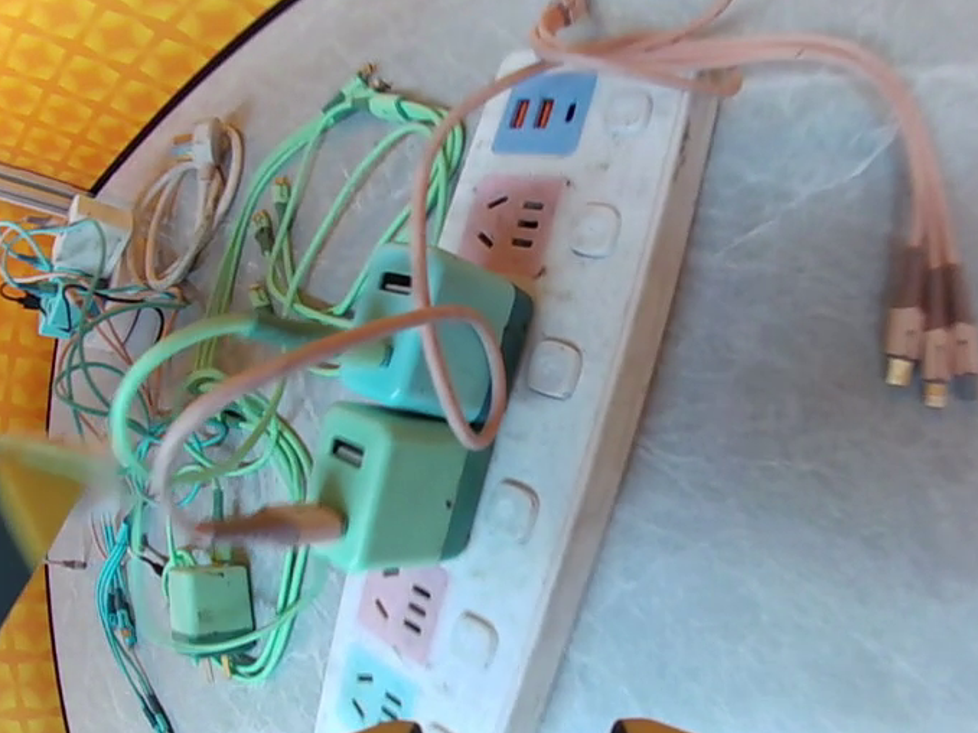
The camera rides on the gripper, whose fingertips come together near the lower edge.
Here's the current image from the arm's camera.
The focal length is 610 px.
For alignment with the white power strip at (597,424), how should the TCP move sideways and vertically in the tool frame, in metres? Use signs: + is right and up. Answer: [0.020, 0.009]
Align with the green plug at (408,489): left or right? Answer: left
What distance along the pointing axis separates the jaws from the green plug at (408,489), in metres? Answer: 0.069
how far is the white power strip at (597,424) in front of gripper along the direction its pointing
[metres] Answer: 0.088
